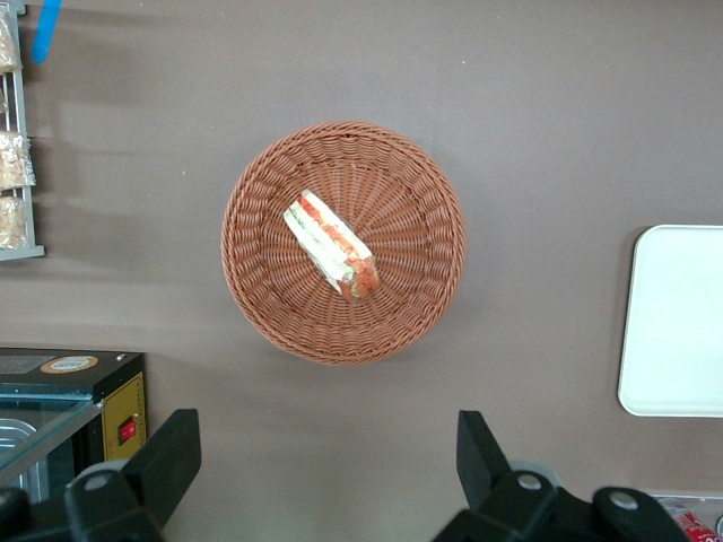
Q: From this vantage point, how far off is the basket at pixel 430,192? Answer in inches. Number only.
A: 21.0
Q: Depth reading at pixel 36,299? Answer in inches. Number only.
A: 23.4
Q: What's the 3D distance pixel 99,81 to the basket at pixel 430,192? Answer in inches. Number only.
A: 17.3
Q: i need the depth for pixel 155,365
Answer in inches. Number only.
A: 23.9
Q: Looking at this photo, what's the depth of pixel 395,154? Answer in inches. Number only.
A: 20.6
